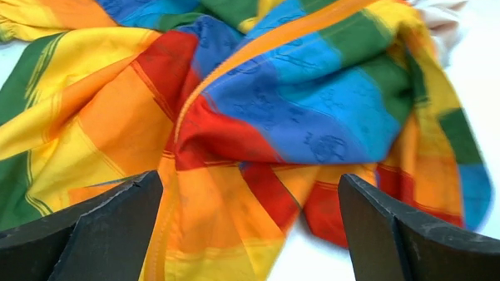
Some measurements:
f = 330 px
Laterally, the orange zipper teeth @ (353, 2) lies away from the gripper tips by eighty-two millimetres to the right.
The approach depth from the fingertips to the orange zipper teeth @ (353, 2) is about one hundred seventy-eight millimetres.
